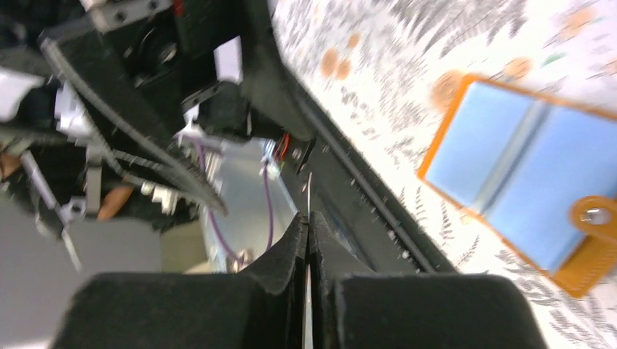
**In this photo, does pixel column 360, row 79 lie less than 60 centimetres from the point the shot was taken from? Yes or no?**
yes

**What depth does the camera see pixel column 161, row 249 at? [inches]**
72.1 inches

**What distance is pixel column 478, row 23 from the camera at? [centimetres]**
26.8 centimetres

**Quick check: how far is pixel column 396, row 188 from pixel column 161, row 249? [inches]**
71.9 inches

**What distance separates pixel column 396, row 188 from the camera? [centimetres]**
33.5 centimetres

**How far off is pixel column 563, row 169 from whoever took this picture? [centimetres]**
19.9 centimetres

